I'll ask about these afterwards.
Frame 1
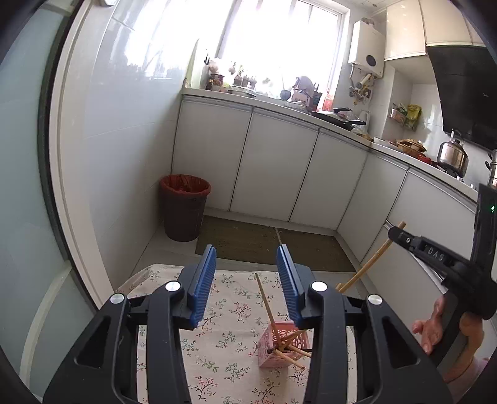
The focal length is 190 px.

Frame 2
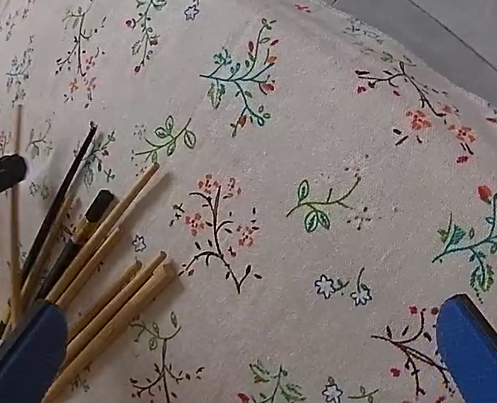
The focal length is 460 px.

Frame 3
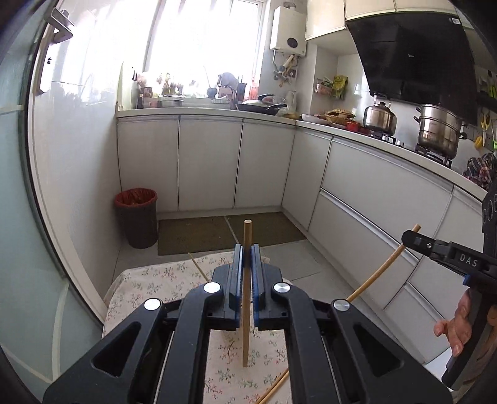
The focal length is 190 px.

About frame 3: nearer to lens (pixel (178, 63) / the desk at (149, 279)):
the desk at (149, 279)
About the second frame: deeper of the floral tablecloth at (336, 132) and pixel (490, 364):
the floral tablecloth at (336, 132)
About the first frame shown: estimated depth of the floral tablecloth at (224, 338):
34.5 centimetres
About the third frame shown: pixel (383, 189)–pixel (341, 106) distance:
115.0 centimetres
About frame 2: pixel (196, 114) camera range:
22.7 centimetres
